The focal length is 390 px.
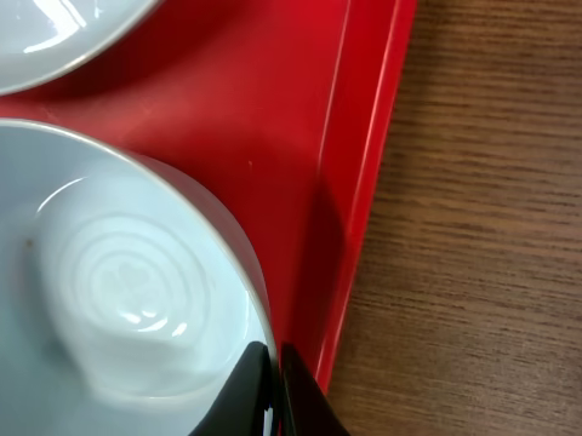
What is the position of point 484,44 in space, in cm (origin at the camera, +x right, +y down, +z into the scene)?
(5.4, -4.8, 11.1)

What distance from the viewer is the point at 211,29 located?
11.6cm

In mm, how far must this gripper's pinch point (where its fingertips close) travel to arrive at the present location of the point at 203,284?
44

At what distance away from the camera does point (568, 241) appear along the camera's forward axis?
122mm

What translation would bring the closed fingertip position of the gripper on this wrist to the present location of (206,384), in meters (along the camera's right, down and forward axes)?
(-0.024, 0.023, 0.040)

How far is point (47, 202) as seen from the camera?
125 millimetres

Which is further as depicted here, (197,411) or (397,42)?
(197,411)

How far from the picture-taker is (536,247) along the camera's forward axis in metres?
0.124

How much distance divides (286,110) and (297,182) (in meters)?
0.022

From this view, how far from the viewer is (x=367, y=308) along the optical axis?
135mm

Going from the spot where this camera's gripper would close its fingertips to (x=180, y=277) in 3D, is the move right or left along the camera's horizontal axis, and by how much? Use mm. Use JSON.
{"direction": "left", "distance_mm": 32}

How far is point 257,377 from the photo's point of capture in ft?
0.238

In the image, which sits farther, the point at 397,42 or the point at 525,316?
the point at 525,316

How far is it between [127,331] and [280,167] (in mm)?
79

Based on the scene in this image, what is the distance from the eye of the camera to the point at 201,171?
0.421 ft

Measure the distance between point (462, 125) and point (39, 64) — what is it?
126 millimetres

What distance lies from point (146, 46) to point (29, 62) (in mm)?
35

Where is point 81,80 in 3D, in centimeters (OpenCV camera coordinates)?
(-6.9, -4.5, 12.5)

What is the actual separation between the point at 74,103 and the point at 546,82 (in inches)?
5.66

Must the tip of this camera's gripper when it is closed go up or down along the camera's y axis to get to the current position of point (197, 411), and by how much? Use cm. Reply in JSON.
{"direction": "down", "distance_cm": 3.1}

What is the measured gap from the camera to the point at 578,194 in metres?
0.119

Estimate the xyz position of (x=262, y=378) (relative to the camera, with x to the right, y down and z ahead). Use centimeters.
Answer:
(-0.5, 3.0, 7.4)

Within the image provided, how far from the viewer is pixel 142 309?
0.135 metres
